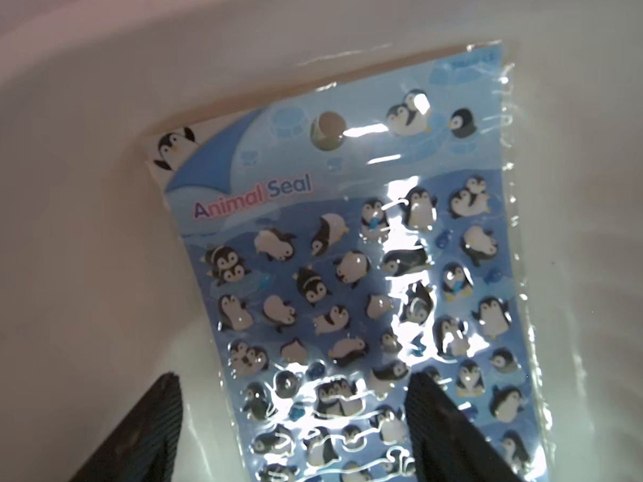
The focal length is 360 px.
The lateral shift required before the jaws line up with the blue penguin sheet at (402, 255) is 3.7 centimeters right.
The blue penguin sheet at (402, 255) lies ahead of the gripper tips, along the gripper axis, by 3.5 centimeters.
To line the gripper up with the blue penguin sheet at (402, 255) in its own frame, it must move 1.7 centimeters up.
